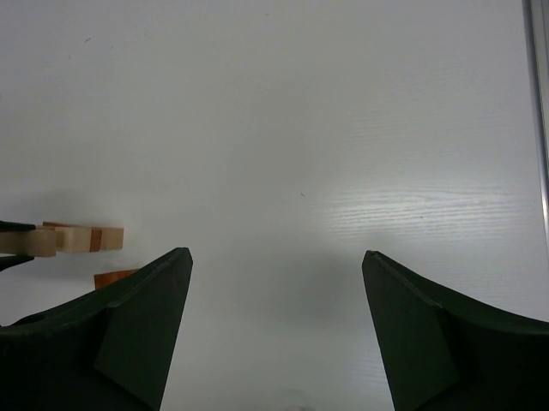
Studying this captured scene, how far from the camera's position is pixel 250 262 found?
42.3 cm

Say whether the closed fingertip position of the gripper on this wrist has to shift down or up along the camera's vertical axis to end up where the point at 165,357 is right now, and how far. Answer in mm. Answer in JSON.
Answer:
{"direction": "down", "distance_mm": 30}

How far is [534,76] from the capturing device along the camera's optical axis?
0.348 m

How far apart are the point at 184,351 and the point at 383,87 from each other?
413 millimetres

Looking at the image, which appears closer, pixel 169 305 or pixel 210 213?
pixel 169 305

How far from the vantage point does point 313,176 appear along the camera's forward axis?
0.407m

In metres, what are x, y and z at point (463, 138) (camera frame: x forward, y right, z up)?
(0.364, 0.199, 0.078)

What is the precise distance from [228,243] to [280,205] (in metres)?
0.084

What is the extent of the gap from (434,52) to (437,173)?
0.137 meters

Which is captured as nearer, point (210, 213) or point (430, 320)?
point (430, 320)

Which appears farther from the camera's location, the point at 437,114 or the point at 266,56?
the point at 266,56

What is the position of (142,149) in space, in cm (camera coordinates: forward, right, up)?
(47.6, -19.6, 8.5)

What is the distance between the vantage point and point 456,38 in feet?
1.216

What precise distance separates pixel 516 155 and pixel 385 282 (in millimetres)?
323

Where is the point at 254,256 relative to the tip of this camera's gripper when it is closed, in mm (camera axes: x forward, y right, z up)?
(273, -30, -37)

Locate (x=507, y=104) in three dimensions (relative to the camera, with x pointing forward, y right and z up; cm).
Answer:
(35.4, 24.0, 11.2)

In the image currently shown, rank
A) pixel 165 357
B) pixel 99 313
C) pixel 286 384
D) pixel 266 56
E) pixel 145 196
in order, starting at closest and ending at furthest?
pixel 99 313 → pixel 165 357 → pixel 286 384 → pixel 266 56 → pixel 145 196

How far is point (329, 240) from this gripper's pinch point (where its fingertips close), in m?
0.256

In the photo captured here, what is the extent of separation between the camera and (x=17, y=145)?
544 millimetres

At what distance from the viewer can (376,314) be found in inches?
5.11

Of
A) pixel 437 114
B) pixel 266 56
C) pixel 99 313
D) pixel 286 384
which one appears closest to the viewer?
pixel 99 313

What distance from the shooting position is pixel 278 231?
1.362ft

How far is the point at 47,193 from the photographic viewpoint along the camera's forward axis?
1.709ft

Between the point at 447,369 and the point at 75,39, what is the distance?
64.9cm

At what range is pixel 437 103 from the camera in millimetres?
373

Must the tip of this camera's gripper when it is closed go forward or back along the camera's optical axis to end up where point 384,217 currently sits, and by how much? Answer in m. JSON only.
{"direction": "forward", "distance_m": 0.233}

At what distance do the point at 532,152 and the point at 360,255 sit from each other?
20.6 centimetres
